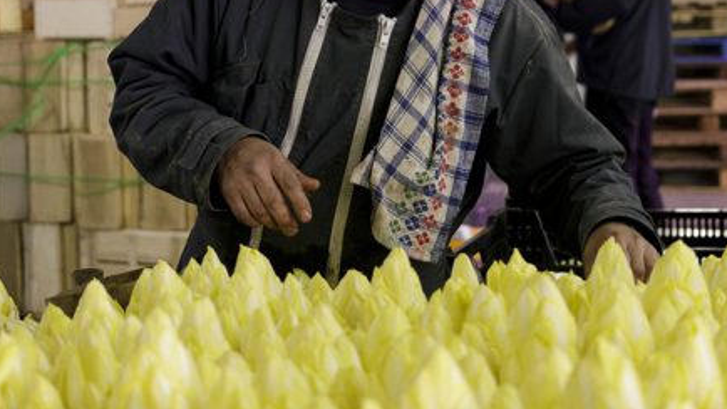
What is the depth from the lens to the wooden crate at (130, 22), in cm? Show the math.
Edges: (147, 5), (114, 38)
Actual size across the line of sight ≈ 20.3 cm
Size in pixels = √((147 - 114)² + (38 - 5)²) = 47 px
Focal length ≈ 1420 px
Depth = focal length · actual size / size in pixels = 1420 · 20.3 / 47 = 613.3 cm
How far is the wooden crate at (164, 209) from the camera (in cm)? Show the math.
Edges: (140, 211), (195, 211)
Actual size across the line of sight ≈ 23.4 cm
Size in pixels = 195 - 140 = 55 px
Depth = focal length · actual size / size in pixels = 1420 · 23.4 / 55 = 604.1 cm
